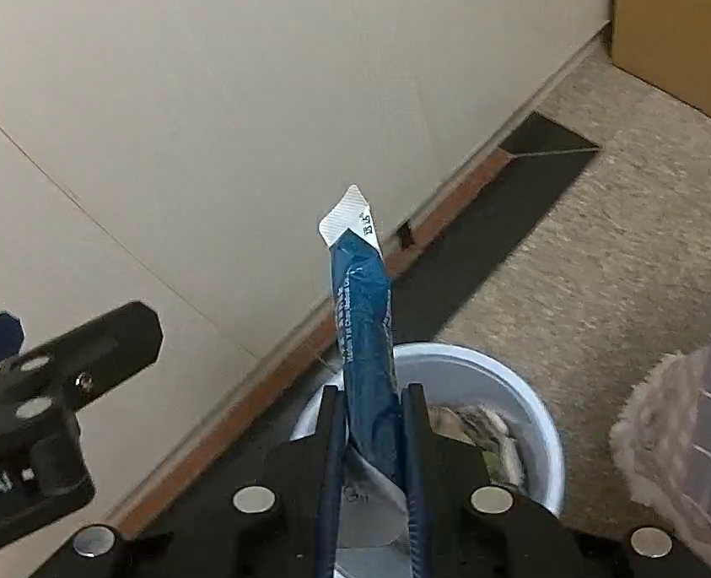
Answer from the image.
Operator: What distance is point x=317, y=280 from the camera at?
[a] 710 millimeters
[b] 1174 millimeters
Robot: [a] 710 millimeters
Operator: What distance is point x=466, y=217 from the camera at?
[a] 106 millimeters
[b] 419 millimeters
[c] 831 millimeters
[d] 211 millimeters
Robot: [c] 831 millimeters
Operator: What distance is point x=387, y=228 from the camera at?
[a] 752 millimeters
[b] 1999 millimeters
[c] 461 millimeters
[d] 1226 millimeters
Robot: [a] 752 millimeters
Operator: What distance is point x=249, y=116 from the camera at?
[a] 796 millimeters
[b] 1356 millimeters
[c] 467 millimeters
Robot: [c] 467 millimeters
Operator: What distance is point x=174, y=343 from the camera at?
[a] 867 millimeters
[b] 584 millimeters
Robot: [b] 584 millimeters
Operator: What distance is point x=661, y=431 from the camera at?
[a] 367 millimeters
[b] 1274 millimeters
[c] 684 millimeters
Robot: [a] 367 millimeters
